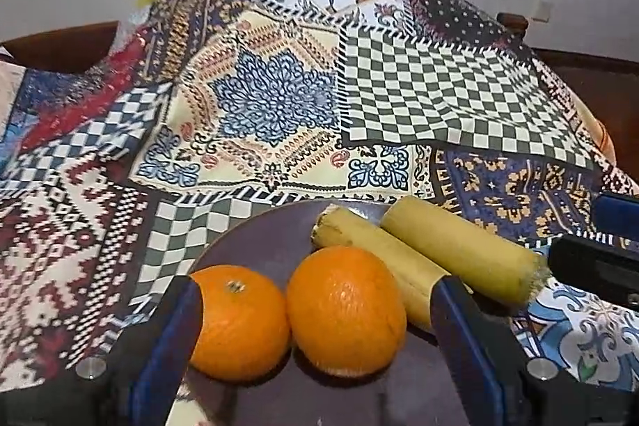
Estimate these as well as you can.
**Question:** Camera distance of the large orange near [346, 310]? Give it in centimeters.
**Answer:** Around 18.6 cm.

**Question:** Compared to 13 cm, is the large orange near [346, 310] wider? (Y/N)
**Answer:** N

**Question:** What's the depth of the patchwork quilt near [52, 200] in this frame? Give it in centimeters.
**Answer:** Looks like 26.5 cm.

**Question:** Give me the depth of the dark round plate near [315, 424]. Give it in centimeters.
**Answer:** It's about 19.0 cm away.

